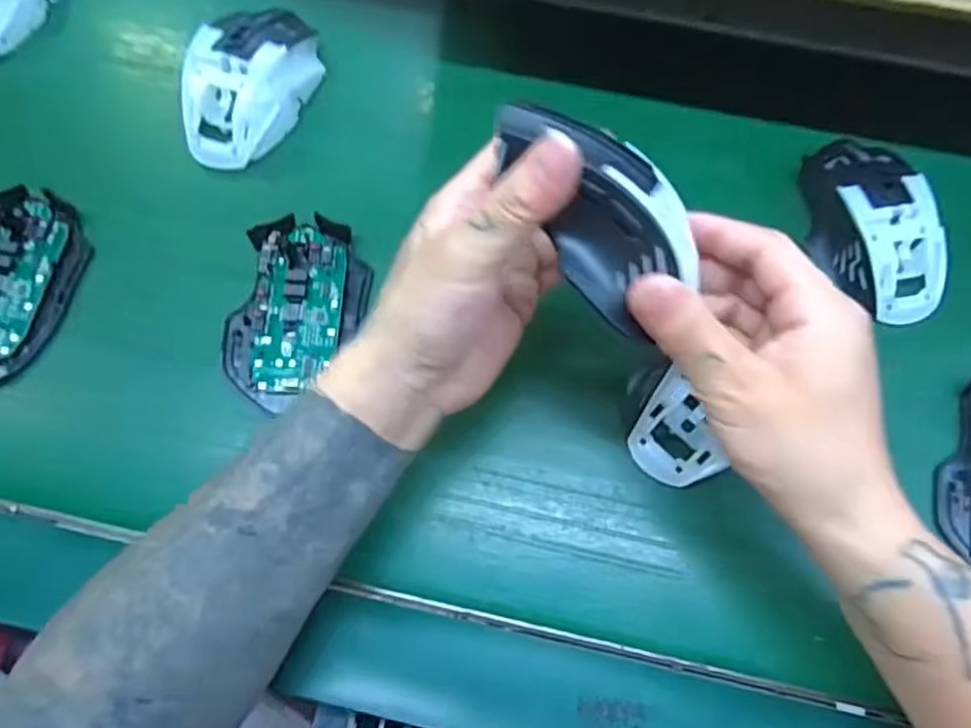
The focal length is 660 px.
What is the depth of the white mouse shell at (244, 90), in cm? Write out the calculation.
Endpoints: (240, 11), (240, 171)
Real size ≈ 10.0 cm
Size in pixels = 171 - 11 = 160 px
Distance = focal length × real size / size in pixels = 660 × 10.0 / 160 = 41.2 cm
